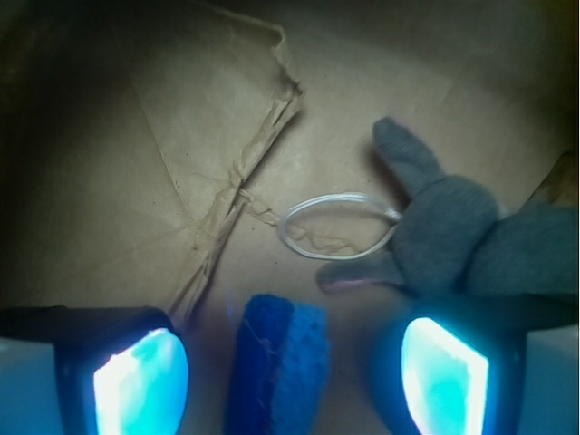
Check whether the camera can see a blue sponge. yes
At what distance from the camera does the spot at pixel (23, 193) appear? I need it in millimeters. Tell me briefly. Estimated at 103 millimetres.
